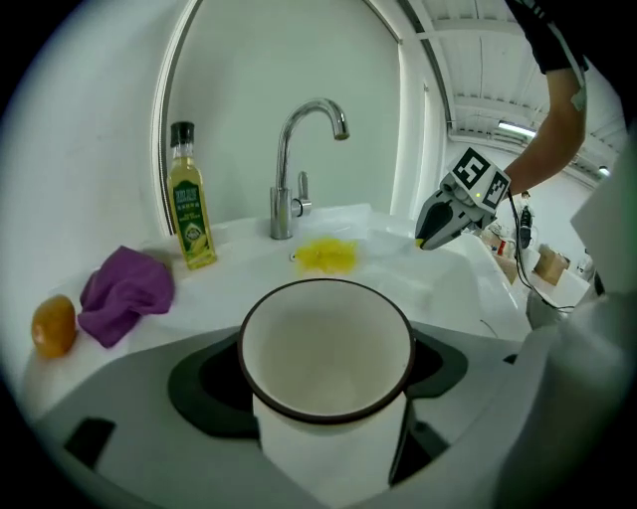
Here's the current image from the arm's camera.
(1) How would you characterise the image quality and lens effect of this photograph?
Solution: Wide-angle fisheye distortion with dark corners and slight softness.
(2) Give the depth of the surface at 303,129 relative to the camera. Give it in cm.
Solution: approximately 46.8cm
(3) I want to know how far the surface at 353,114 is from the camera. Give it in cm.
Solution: approximately 61.0cm
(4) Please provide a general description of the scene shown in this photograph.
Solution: The photograph shows a white sink area with a curved chrome faucet, a bottle of yellow liquid, a purple cloth and a rounded orange-brown object. A white cup-like container with a dark rim is in the foreground, and a bright yellow patch lies near the faucet. At the right, a person's arm extends toward a gripper device bearing black-and-white markers.
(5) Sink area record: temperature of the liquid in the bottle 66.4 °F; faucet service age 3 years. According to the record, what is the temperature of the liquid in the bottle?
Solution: 66.4 °F
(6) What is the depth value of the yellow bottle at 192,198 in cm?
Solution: approximately 15.7cm
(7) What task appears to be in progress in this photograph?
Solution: A handheld gripper appears to be in use for manipulating objects around a sink.
